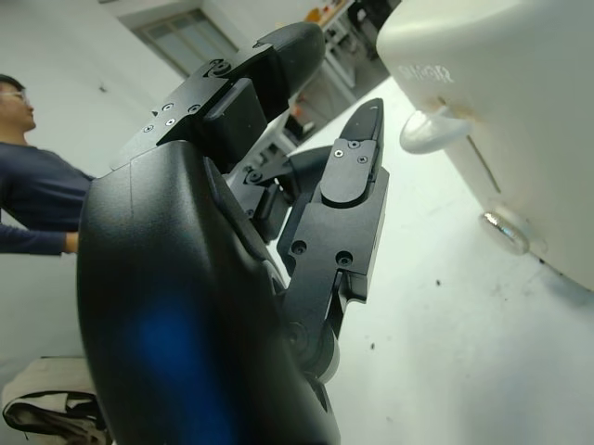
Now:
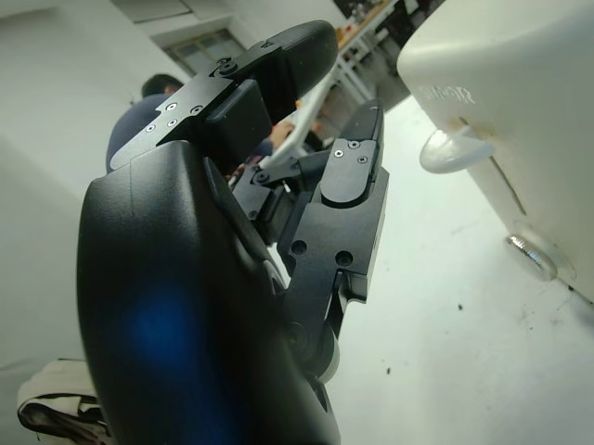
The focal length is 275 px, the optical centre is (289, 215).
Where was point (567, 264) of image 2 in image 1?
[539, 238]
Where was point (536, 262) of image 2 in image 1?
[510, 237]
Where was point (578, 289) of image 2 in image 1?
[549, 262]
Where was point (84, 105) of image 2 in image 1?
[50, 92]
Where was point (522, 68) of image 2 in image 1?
[498, 45]
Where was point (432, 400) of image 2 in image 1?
[414, 372]
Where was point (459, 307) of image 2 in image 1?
[438, 283]
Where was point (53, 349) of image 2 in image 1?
[34, 348]
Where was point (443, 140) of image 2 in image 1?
[422, 121]
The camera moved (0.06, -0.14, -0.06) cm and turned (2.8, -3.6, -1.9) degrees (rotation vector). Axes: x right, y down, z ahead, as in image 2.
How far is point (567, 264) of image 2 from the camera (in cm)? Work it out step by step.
Match in image 1: (539, 238)
Lens distortion: small
Without the rotation = (539, 238) rotated by (-2.8, 3.6, 1.9) degrees = (573, 263)
Parallax in x = 573 - 567 = 6 px, too small to triangulate
Depth ≈ 17.0 cm
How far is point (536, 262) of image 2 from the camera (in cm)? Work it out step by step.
Match in image 1: (510, 237)
Lens distortion: small
Without the rotation = (510, 237) rotated by (-2.8, 3.6, 1.9) degrees = (540, 260)
Parallax in x = 540 - 536 = 4 px, too small to triangulate
Depth ≈ 17.3 cm
